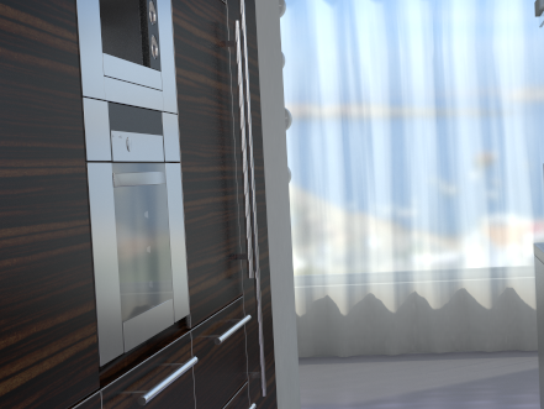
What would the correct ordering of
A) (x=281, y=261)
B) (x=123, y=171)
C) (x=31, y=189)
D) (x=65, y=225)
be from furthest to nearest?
(x=281, y=261), (x=123, y=171), (x=65, y=225), (x=31, y=189)

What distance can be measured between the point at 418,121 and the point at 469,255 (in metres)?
0.98

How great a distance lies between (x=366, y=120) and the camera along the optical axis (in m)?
7.56

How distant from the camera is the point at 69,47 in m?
2.17

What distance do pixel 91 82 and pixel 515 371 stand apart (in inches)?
197

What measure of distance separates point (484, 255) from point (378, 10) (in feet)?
5.98

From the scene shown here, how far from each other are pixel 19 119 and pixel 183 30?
1292 mm

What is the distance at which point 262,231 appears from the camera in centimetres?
427

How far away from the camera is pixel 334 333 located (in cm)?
765

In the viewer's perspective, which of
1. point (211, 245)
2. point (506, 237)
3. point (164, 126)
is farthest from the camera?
point (506, 237)

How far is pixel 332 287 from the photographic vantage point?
7642mm

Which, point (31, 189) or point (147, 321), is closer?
point (31, 189)

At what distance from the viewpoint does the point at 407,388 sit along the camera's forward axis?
6.44 m

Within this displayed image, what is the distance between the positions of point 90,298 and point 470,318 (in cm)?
560

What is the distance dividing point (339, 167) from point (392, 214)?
49 cm

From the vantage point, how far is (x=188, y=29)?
3192 mm

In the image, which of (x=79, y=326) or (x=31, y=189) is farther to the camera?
(x=79, y=326)

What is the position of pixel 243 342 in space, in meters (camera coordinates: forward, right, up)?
(3.78, -0.10, -0.48)

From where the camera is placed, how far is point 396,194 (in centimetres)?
751

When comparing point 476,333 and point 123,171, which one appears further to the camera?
point 476,333

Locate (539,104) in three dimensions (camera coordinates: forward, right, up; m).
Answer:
(7.36, 1.82, 0.68)

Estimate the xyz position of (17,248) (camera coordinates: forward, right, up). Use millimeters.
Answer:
(1861, -422, -75)

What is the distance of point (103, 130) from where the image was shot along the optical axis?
2353mm
